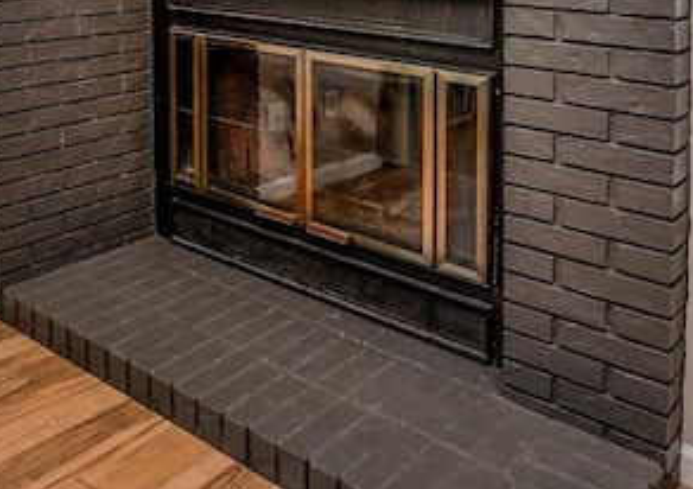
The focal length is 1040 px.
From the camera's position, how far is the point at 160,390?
2256mm

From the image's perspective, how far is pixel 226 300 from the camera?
2.64m

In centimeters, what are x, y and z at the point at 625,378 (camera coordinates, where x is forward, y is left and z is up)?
(200, -52, -25)

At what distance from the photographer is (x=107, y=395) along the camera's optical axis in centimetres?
235

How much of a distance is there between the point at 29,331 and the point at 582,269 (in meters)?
1.42

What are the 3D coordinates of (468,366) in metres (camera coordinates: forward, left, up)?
(2.31, -0.26, -0.27)

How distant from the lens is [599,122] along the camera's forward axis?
194cm

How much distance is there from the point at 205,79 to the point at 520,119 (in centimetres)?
111

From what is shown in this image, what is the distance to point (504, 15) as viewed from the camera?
2.05 metres

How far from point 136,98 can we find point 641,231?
160 cm

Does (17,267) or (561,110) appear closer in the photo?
(561,110)

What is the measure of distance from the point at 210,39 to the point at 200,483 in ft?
4.25

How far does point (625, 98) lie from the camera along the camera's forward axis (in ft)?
6.24

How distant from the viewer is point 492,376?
2.26m

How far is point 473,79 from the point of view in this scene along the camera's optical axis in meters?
2.23

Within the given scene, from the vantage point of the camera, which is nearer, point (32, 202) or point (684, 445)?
point (684, 445)

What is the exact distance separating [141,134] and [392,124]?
2.93ft

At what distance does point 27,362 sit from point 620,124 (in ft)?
4.90

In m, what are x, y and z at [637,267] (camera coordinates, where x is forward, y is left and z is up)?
(1.95, -0.52, -0.04)

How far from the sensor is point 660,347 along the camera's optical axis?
194cm

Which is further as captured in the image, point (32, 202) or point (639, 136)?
point (32, 202)
